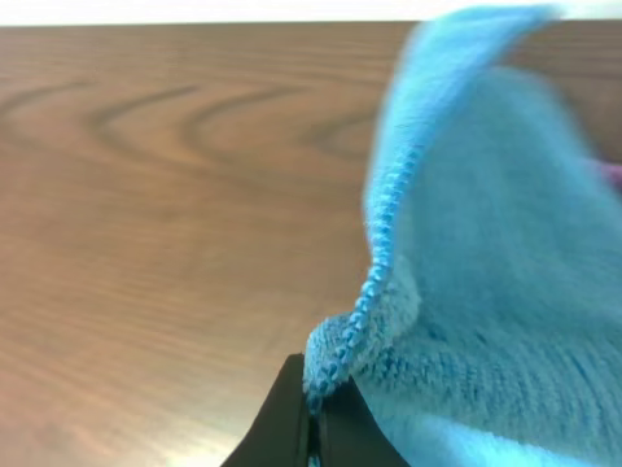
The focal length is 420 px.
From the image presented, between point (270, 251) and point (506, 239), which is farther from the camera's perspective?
point (270, 251)

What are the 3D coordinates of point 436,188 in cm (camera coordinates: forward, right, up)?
(27.3, 8.1, 2.9)

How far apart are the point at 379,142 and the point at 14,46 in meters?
0.382

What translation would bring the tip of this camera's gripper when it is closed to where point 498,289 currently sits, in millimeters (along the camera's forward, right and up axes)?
(148, 109, 2)

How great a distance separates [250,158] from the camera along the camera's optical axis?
318mm

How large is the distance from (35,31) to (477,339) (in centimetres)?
48.2

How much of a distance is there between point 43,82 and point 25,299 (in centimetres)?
20.5

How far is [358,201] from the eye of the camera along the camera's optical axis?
29.0 cm

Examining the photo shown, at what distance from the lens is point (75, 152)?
1.172 feet

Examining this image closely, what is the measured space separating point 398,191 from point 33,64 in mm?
373

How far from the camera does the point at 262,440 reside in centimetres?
6.3

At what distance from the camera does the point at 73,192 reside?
13.64 inches

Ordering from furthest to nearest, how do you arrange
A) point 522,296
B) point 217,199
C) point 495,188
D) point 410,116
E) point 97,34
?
point 97,34 → point 217,199 → point 410,116 → point 495,188 → point 522,296

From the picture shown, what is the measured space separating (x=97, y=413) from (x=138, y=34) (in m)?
0.319

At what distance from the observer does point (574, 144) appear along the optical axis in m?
0.263

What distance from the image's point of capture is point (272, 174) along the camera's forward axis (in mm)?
310

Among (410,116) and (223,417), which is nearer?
(223,417)

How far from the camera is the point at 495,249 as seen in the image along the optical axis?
0.823ft

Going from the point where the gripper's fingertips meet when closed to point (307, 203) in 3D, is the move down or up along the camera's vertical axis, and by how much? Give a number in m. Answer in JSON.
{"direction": "up", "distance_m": 0.056}

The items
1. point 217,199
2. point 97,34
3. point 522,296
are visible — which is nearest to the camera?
point 522,296

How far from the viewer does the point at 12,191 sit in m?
0.362

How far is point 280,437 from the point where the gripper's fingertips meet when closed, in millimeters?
32

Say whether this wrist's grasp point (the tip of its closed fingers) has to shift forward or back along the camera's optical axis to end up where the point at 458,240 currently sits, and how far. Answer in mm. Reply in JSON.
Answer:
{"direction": "forward", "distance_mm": 164}

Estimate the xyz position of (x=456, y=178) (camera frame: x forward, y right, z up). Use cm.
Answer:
(27.1, 9.4, 3.6)

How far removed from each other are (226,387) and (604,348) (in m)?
0.219

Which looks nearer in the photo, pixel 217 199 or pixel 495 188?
pixel 495 188

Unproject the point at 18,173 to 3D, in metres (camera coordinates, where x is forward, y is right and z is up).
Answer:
(0.366, -0.258, 0.053)
